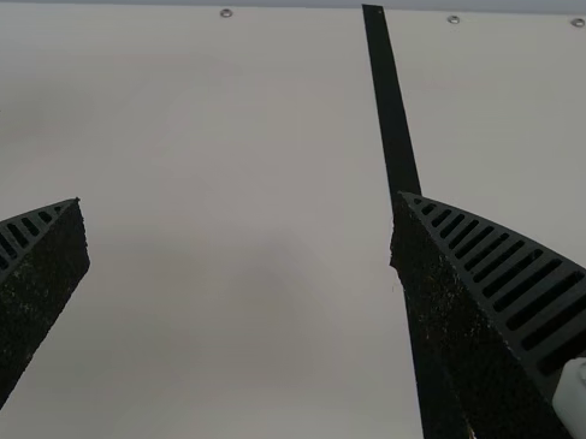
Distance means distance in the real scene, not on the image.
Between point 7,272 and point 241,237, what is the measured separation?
25.7cm

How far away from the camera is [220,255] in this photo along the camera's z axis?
33.4 centimetres

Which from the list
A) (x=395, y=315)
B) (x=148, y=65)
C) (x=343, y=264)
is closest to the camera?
(x=395, y=315)

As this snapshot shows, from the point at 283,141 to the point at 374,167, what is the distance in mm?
81

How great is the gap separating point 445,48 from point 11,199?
44.2cm

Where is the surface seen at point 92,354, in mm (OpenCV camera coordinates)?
(-124, 83, 285)

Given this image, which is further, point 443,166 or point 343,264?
point 443,166

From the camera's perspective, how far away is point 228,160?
1.283 feet

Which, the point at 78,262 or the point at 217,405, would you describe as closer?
the point at 78,262

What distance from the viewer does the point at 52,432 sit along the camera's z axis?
256 millimetres

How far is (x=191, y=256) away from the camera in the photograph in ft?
1.09

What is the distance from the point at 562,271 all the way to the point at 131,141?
0.38 meters

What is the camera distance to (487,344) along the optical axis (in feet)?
0.26

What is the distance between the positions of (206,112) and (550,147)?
0.30 meters

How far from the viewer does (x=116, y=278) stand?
318 millimetres

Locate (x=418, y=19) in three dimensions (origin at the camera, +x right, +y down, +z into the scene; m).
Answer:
(0.141, -0.227, 0.539)

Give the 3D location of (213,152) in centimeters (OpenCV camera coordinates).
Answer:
(-6.7, -5.7, 39.6)

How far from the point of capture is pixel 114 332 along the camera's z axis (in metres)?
0.29

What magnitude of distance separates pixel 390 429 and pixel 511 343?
0.22 meters

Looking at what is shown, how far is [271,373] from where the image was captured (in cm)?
28.4

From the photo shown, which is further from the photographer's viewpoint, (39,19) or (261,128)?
(39,19)

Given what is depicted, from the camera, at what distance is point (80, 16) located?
52.1 cm

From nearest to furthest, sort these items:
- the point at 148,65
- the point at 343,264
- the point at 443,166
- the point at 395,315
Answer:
the point at 395,315
the point at 343,264
the point at 443,166
the point at 148,65
